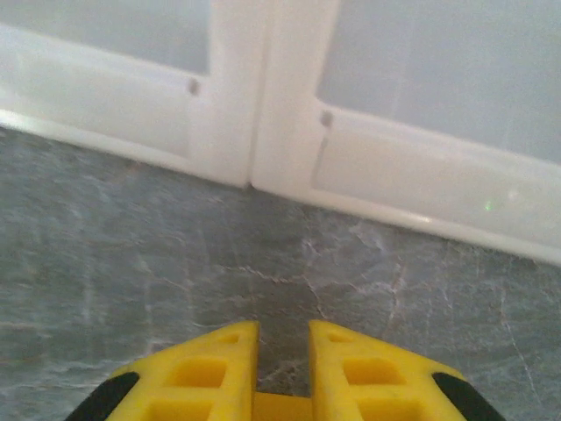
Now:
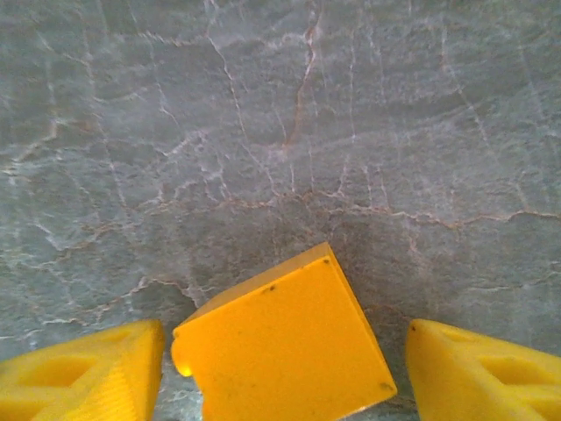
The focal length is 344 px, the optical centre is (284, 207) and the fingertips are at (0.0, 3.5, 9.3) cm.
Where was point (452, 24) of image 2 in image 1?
[510, 287]
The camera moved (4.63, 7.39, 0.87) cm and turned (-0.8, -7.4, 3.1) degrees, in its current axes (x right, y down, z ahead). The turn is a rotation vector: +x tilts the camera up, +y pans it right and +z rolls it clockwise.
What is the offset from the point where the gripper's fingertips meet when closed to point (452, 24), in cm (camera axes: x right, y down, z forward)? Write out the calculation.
Same point in image 1: (510, 287)
Lens distortion: small
With the camera's turn undone = (510, 287) rotated by (0.8, 7.4, -3.1) degrees = (584, 275)
Shift in y = 275 - 24 = 251 px
Pixels from centre = 275 - 207 = 68 px
Depth = (focal length · move down - pixels from centre · move ahead) / shift = (344 · 7.39 - 68 · 0.87) / 251 = (2542.16 - 59.16) / 251 = 2483 / 251 = 9.9 cm
Right of the camera = (x - centre x) · depth / focal length = (452 - 284) · 9.9 / 344 = 4.8 cm
Down from the camera = (y - centre y) · depth / focal length = (24 - 207) · 9.9 / 344 = -5.3 cm
Offset = (right, down, depth) - fingertips = (4.8, -5.3, 9.9) - (0.0, 3.5, 9.3) = (4.8, -8.8, 0.6) cm
Is that point where the fingertips would close? no
